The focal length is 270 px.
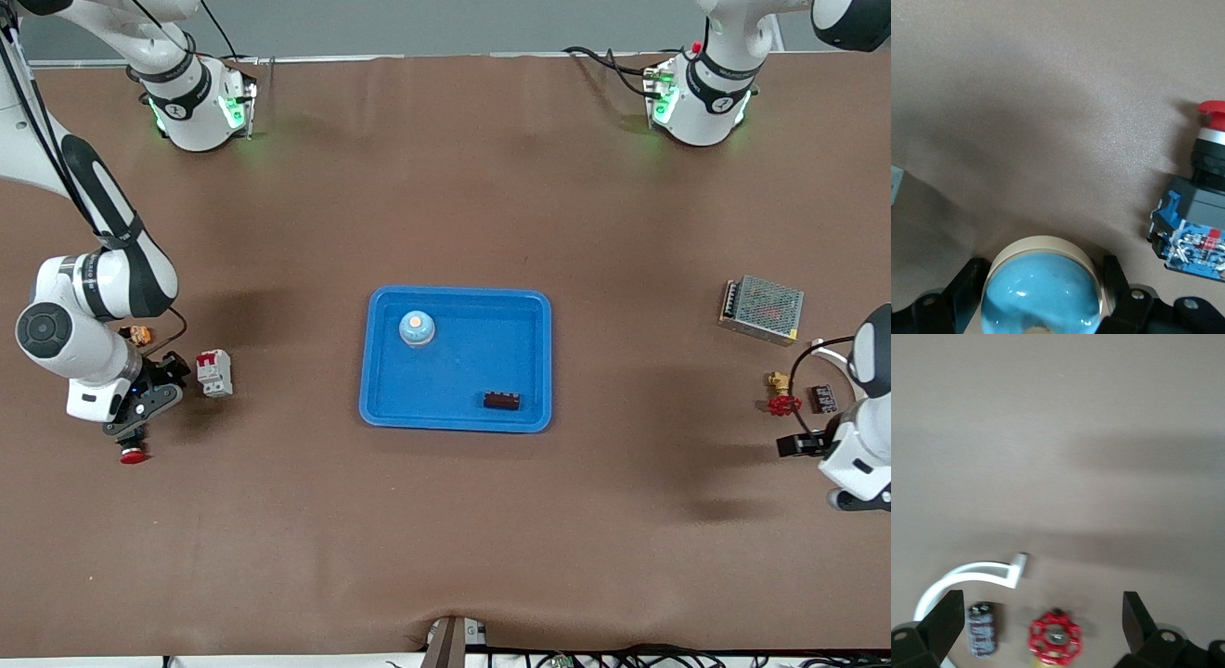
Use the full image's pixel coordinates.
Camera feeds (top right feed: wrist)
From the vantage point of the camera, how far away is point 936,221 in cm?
14.3

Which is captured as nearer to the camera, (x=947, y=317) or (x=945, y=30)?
(x=947, y=317)

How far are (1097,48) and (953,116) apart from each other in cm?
7.8

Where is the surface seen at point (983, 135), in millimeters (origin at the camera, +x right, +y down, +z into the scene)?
(-37, -16, 136)

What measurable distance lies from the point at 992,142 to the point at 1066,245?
0.065m

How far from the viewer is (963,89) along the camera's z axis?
0.435ft

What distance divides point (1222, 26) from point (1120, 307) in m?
0.137

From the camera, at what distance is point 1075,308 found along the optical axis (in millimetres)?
120

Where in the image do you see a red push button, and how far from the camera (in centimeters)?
(1217, 201), 11.3 centimeters

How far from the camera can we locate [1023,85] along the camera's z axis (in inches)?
5.22

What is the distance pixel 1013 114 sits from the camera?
0.135 meters

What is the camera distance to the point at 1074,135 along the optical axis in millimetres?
137

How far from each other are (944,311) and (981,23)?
0.126 meters

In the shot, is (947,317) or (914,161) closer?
(947,317)

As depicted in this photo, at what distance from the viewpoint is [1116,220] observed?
14.4 centimetres

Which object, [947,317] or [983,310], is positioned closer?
[947,317]

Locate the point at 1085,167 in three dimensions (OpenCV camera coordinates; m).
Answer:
(0.014, 0.000, 0.139)

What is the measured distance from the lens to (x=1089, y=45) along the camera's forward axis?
0.426ft
